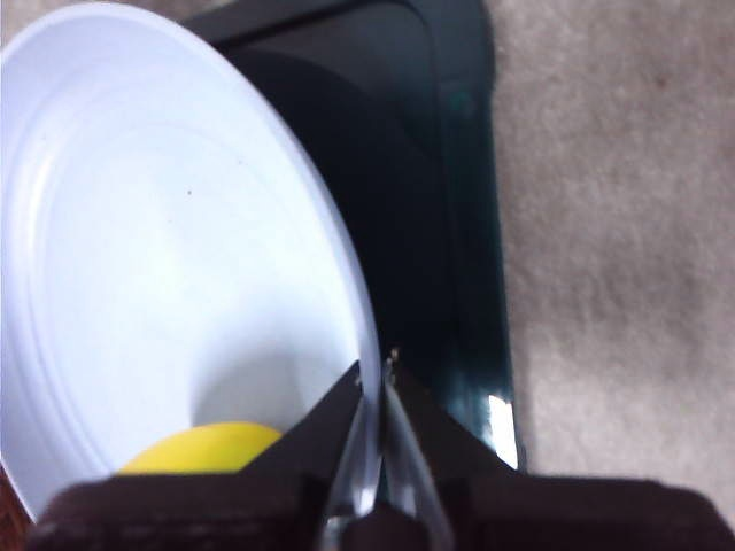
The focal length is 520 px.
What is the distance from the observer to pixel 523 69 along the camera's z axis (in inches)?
4.81

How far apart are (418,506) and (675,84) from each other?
0.100m

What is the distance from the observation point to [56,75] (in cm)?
16.1

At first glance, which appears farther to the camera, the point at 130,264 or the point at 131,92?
the point at 130,264

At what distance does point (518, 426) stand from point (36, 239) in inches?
7.46

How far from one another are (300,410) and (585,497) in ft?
0.377

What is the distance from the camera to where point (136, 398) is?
0.660ft

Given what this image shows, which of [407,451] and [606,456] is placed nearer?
[407,451]

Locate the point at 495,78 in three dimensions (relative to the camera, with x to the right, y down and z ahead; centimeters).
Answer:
(2.9, -4.7, 12.5)

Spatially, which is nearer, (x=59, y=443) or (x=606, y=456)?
(x=606, y=456)

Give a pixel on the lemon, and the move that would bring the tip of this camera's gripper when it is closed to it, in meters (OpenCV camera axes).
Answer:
[207, 450], offset (-0.053, 0.025, 0.036)

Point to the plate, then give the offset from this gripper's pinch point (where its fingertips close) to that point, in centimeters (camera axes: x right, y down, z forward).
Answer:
(172, 230), offset (-6.9, -4.4, 5.1)

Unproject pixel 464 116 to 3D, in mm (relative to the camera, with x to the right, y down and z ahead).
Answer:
(21, -38, 124)

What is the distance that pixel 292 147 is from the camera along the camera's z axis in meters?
0.114

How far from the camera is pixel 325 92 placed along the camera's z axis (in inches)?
5.59

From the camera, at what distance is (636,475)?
0.130 meters

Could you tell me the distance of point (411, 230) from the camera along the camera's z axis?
0.138 m

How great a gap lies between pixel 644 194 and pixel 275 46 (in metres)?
0.104

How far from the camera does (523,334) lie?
13.5cm
